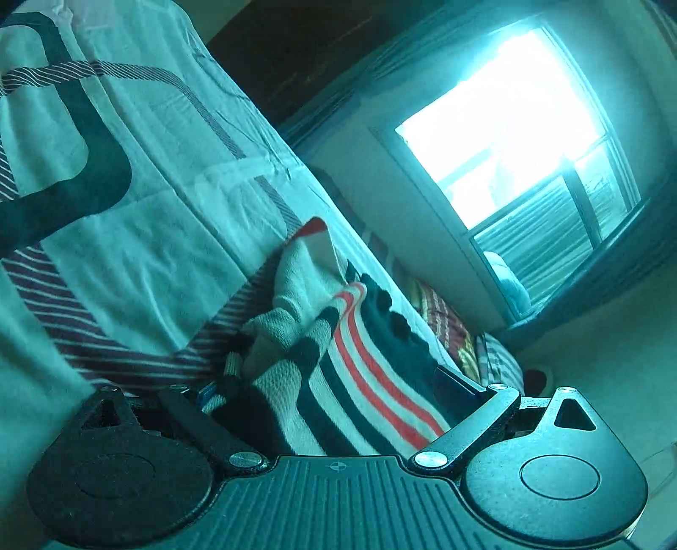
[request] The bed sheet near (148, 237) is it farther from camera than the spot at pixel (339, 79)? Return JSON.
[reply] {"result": false}
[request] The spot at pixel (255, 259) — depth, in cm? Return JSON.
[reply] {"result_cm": 20.5}
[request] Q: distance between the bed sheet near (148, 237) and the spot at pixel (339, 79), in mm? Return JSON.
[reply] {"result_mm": 1785}
